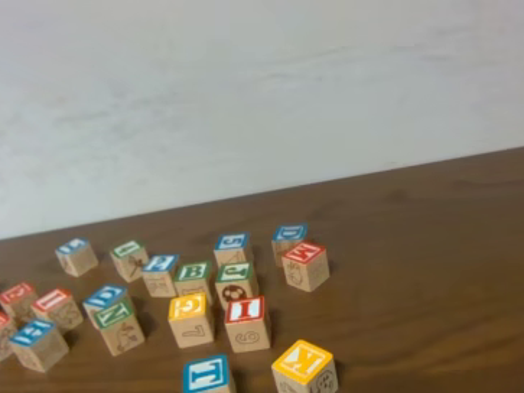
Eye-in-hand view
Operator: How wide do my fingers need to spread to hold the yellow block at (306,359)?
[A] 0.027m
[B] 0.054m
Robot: [A] 0.027m
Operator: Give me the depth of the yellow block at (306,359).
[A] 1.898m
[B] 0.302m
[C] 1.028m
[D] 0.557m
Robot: [B] 0.302m
